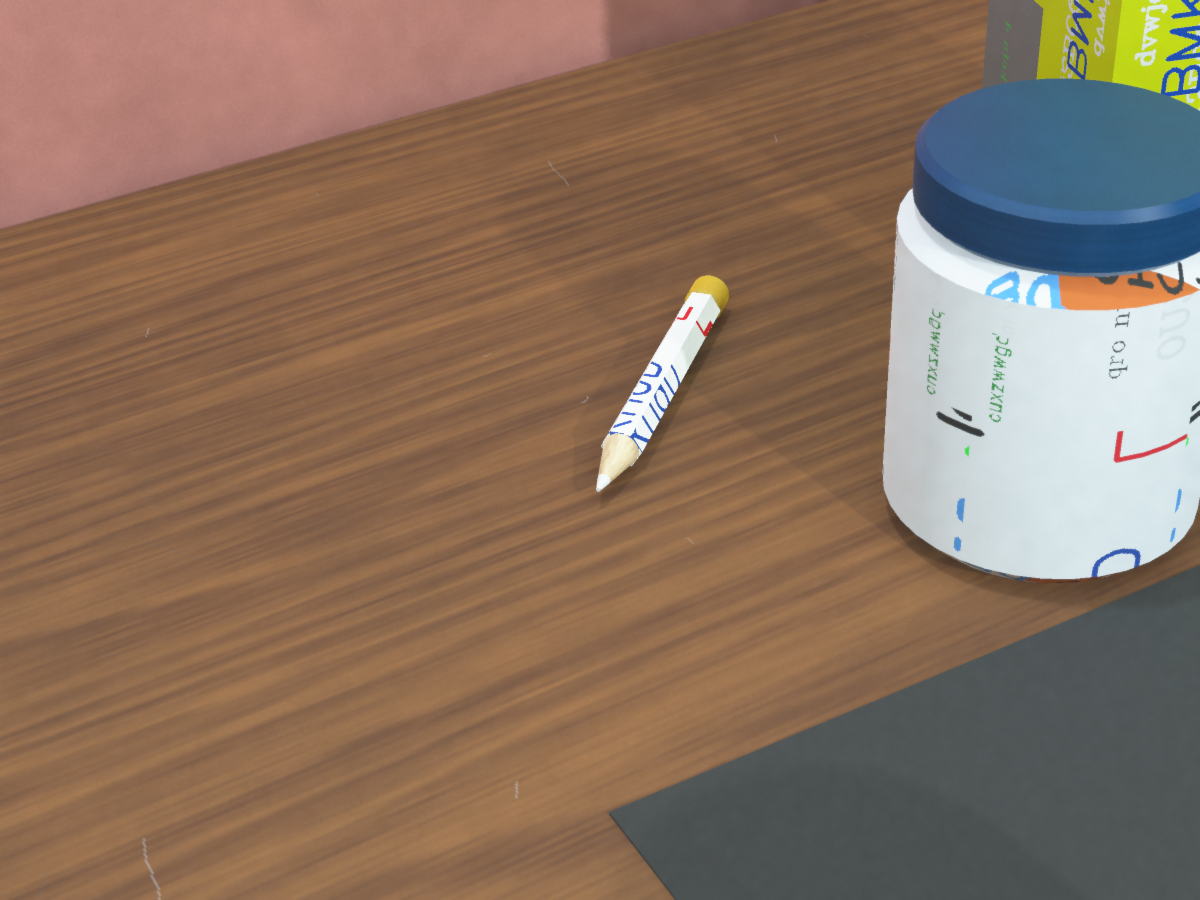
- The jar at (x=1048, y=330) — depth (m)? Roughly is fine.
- Roughly 0.40 meters
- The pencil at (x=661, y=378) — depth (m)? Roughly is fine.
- Roughly 0.50 meters
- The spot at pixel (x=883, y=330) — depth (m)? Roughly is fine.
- Roughly 0.54 meters
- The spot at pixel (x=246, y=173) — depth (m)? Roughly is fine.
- Roughly 0.63 meters
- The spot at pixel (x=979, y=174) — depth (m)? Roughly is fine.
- Roughly 0.40 meters
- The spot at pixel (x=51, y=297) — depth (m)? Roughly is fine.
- Roughly 0.57 meters
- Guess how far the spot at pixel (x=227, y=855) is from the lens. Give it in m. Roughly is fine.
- Roughly 0.39 meters
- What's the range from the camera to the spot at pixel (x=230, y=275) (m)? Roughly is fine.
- Roughly 0.58 meters
